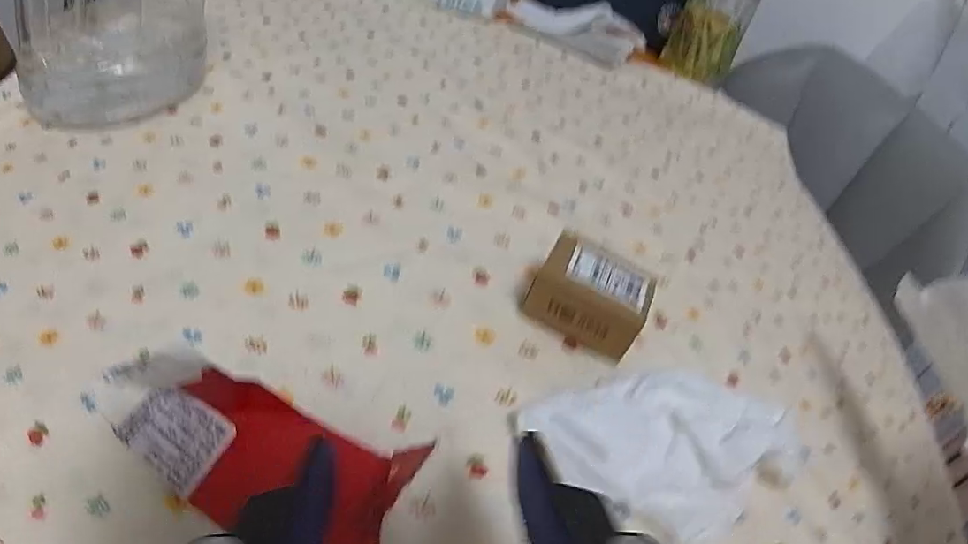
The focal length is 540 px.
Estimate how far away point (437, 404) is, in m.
0.182
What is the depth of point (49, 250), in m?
0.185
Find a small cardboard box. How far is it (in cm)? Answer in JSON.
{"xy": [590, 294], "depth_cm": 19.9}
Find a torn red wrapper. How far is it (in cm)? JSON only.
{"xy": [281, 462], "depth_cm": 15.4}
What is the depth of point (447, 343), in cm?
20.1
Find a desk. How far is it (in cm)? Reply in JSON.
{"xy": [334, 170], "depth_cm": 25.9}
